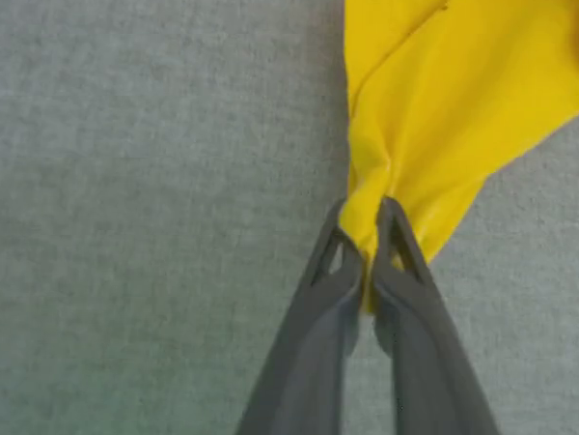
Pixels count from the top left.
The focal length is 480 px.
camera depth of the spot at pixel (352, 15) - 12 cm
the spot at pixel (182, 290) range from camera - 11 cm
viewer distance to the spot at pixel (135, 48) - 12 cm
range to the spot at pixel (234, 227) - 11 cm
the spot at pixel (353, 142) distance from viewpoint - 11 cm
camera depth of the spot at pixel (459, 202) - 11 cm
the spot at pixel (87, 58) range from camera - 12 cm
